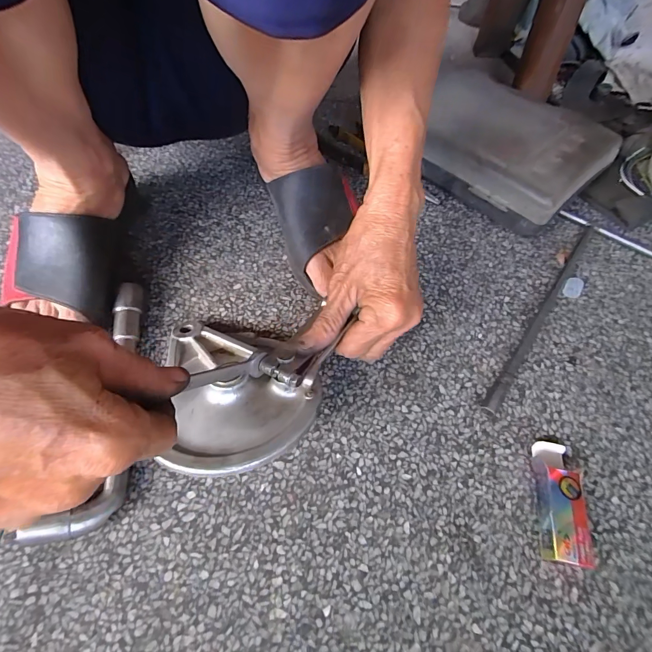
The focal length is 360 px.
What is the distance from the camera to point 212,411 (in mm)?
253

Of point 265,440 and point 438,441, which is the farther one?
point 438,441

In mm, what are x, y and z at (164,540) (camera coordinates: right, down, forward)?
(-117, 156, 262)

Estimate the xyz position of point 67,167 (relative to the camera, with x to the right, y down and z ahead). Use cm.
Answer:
(-20.9, -12.7, 29.1)

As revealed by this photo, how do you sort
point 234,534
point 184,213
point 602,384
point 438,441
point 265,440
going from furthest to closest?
point 184,213 > point 602,384 > point 438,441 > point 234,534 > point 265,440

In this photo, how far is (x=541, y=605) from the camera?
0.831 ft

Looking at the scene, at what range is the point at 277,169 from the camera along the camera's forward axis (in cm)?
34.7

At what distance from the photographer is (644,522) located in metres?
0.282

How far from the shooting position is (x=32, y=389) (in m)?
0.119

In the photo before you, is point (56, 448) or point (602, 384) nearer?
point (56, 448)

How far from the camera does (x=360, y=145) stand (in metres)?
0.496

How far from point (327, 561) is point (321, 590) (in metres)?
0.018

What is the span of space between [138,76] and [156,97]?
0.79 inches

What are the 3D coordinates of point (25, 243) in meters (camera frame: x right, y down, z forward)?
(-0.261, -0.071, 0.313)

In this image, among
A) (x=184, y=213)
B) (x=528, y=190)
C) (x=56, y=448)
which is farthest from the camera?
(x=184, y=213)

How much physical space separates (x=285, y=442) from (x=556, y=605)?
0.733ft

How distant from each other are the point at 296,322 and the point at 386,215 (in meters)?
0.148

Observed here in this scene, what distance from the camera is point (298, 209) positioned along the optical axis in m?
0.348

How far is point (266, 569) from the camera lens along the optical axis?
0.841 feet

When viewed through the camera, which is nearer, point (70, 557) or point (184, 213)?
point (70, 557)

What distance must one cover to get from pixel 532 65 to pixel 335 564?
668mm

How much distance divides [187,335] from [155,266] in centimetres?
11.5

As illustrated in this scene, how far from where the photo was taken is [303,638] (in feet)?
0.783
